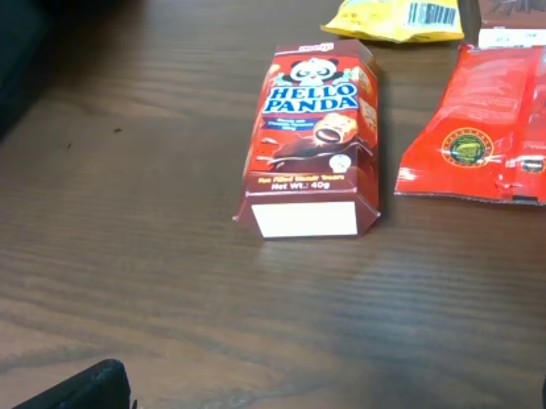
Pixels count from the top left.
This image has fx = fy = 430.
Does the Hello Panda box @ 311,160 have a width larger than 5.1cm? Format: JSON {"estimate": true}
With the gripper camera fixed, should the red packet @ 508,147 be shifted right or left to centre it horizontally? Format: JSON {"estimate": "left"}
Is the red packet found to the left or right of the Hello Panda box @ 311,160 in this wrist-cam image? Format: JSON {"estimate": "right"}
